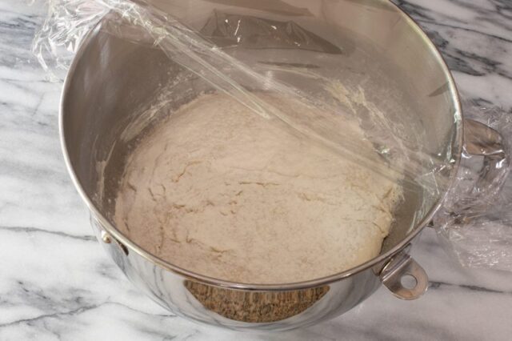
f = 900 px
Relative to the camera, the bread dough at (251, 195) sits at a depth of 60 cm.
